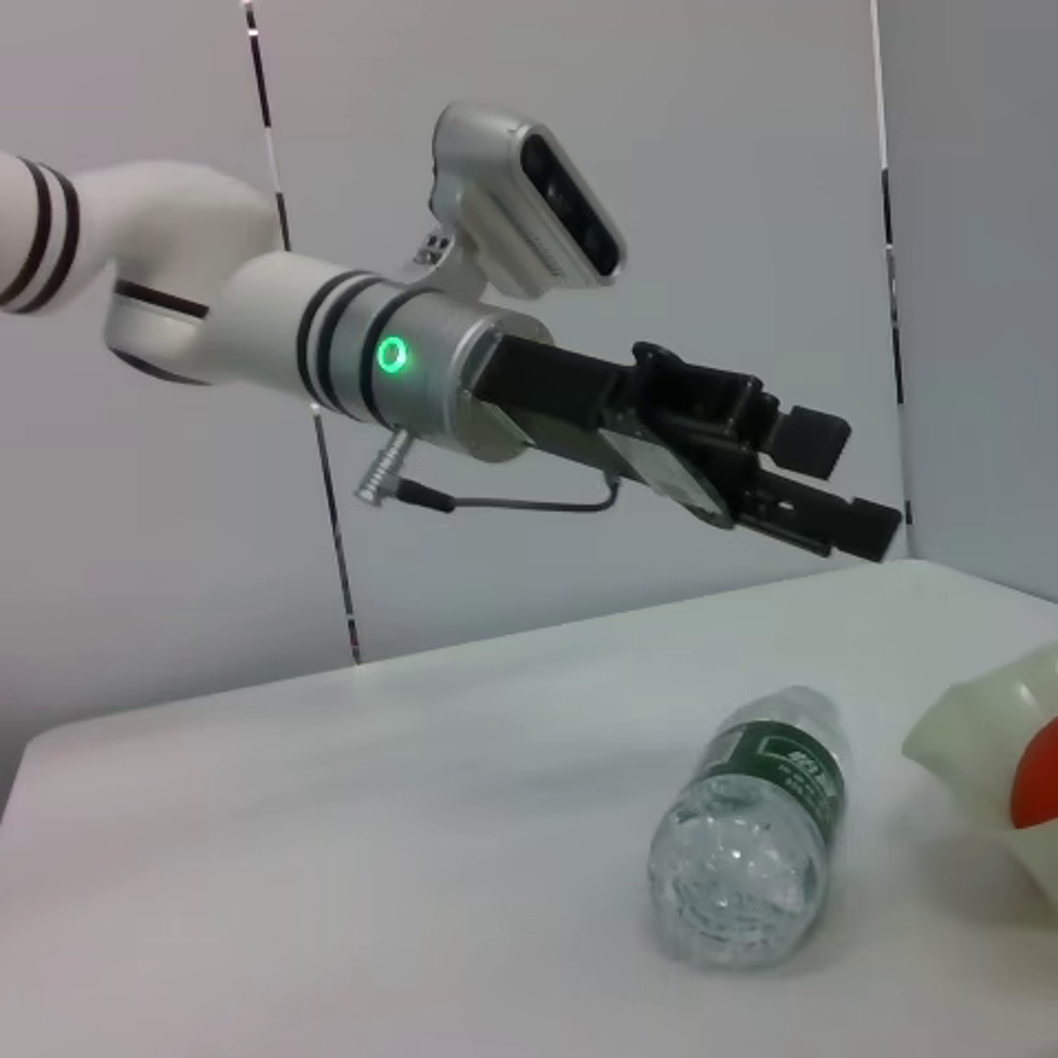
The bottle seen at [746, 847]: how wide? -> around 59 mm
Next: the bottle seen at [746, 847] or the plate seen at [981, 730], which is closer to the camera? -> the bottle
